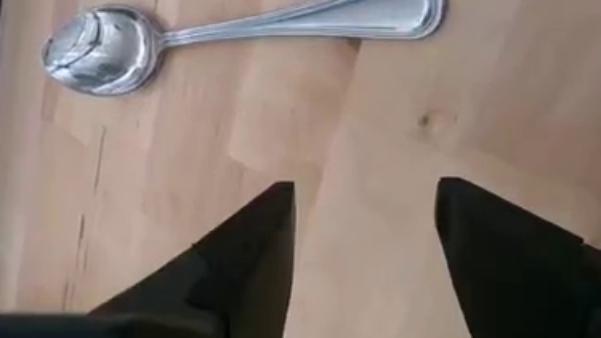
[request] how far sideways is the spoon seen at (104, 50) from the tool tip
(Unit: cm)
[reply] For the spoon: 10 centimetres left.
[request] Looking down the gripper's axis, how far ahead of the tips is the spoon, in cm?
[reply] About 11 centimetres, forward only.
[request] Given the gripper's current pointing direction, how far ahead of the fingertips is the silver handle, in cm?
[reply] 7 centimetres in the pointing direction.
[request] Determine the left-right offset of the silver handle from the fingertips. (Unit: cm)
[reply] It's 1 centimetre right.
